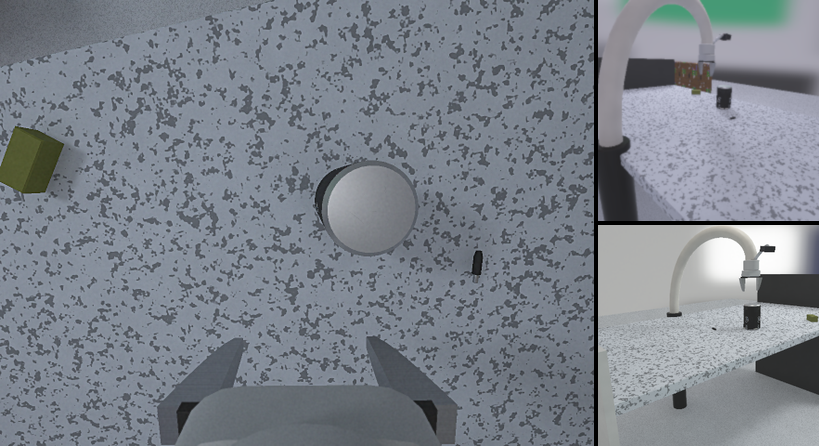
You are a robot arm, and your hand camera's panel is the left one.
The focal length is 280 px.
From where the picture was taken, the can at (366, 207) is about 213 millimetres away.
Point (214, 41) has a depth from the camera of 298 millimetres.
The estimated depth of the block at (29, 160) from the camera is 291 millimetres.
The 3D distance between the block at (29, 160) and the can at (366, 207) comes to 340 millimetres.
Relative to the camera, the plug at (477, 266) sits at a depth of 323 millimetres.
